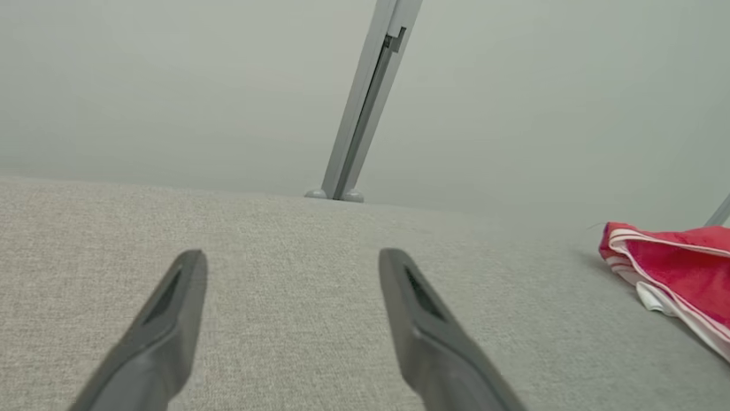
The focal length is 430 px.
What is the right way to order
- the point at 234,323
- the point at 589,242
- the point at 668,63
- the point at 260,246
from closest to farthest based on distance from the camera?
the point at 234,323 < the point at 260,246 < the point at 589,242 < the point at 668,63

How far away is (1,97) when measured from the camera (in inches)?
17.81

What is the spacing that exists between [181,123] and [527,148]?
59.8cm

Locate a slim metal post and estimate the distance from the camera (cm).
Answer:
(382, 53), 64.3 cm

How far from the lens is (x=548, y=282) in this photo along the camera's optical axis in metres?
0.357

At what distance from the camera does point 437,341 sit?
76 millimetres

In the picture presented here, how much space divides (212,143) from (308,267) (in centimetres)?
38.5

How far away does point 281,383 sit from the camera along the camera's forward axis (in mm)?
183

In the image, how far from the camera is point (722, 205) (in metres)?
1.138

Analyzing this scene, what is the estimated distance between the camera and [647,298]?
374mm

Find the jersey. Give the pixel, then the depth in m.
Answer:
[710,283], 0.380 m

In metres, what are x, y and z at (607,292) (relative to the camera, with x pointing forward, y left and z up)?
(0.373, -0.196, -0.072)

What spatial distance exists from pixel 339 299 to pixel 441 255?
121 mm

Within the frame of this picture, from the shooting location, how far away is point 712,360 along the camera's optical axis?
12.88 inches

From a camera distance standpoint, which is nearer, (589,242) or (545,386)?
(545,386)

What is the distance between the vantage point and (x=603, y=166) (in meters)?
0.921

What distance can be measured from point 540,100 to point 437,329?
78.3cm

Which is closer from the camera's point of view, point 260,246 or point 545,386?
point 545,386

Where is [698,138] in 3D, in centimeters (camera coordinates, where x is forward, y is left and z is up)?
(97.8, -68.6, 13.6)
